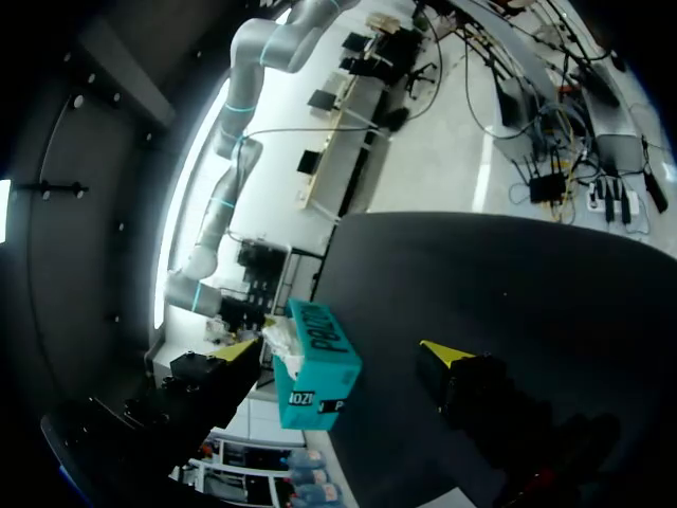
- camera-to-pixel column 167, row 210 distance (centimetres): 220
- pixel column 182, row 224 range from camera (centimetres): 271
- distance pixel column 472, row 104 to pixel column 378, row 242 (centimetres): 171
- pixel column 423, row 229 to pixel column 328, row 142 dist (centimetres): 253
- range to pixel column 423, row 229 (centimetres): 47
